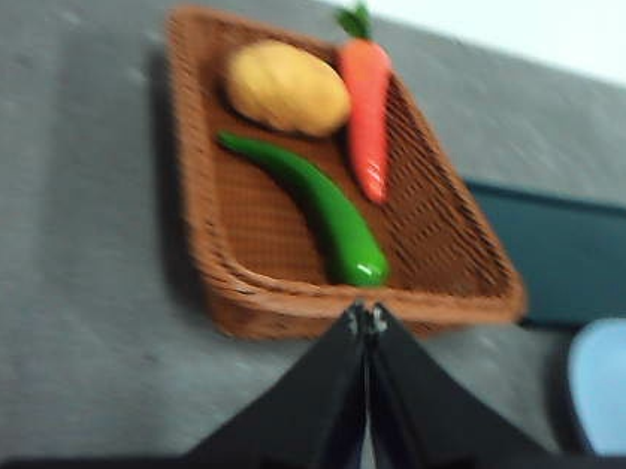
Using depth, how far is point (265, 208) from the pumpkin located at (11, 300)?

Pumpkin not found.

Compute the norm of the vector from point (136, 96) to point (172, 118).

Roughly 3.2 centimeters.

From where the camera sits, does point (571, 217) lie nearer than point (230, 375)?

No.

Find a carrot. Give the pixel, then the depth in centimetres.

(366, 115), 50.2 centimeters

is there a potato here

Yes.

